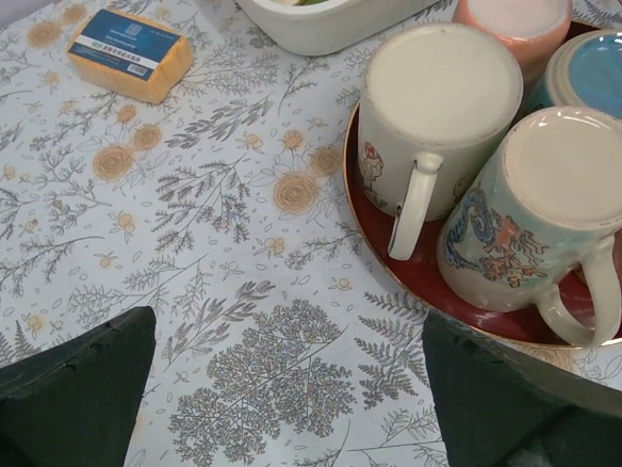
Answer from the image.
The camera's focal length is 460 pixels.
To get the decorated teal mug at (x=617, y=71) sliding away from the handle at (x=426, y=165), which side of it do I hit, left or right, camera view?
left
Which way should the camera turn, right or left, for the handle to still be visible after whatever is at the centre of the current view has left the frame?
right
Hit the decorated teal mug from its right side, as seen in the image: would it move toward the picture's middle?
yes
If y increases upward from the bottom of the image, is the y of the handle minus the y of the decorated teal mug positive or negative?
negative
